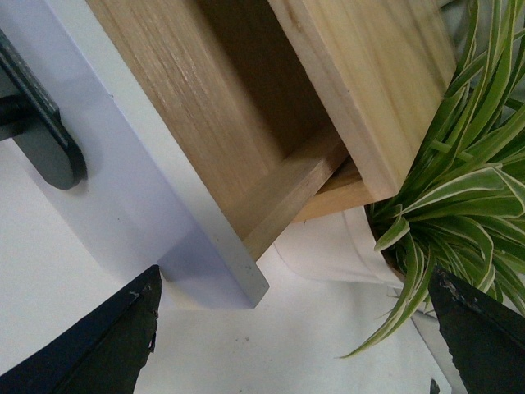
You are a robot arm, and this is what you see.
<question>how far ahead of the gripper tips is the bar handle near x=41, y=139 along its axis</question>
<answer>1.0cm</answer>
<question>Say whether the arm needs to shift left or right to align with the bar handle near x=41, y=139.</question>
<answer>left</answer>
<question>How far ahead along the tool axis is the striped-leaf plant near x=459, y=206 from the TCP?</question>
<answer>12.9cm</answer>
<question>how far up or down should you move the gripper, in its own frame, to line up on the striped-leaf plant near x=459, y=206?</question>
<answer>down by 5.3cm</answer>
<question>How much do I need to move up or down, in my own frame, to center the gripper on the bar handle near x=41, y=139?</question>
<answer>up by 4.0cm</answer>
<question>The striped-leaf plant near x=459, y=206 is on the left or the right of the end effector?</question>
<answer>right</answer>
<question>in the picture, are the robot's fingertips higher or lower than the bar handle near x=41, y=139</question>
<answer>lower</answer>
